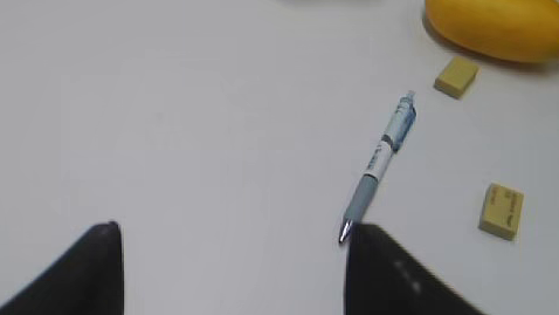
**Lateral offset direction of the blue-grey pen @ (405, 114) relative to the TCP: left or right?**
right

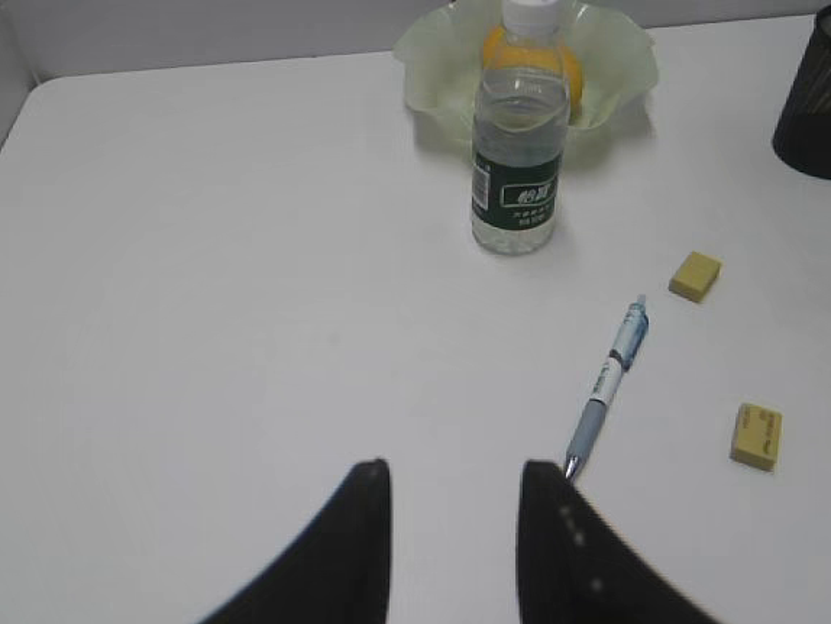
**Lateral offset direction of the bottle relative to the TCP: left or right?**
right

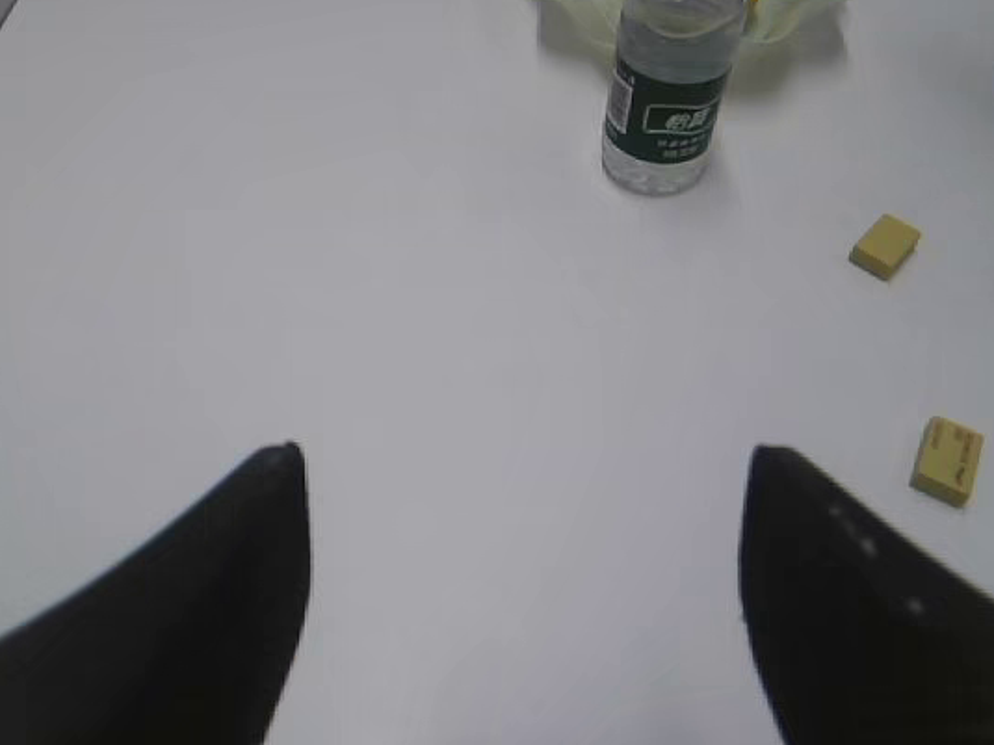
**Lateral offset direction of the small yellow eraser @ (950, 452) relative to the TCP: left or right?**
right

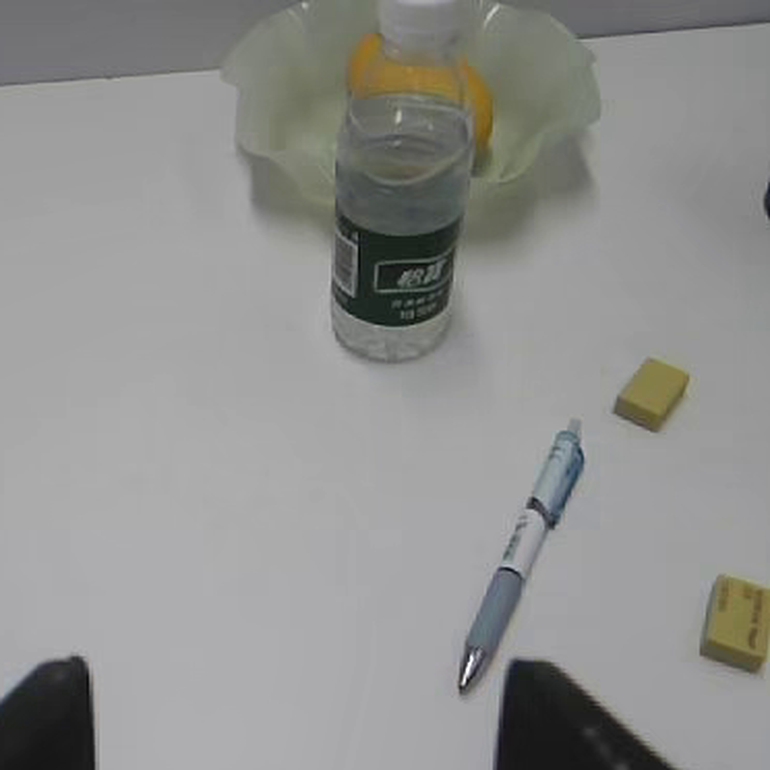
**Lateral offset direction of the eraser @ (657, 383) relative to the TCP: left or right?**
right

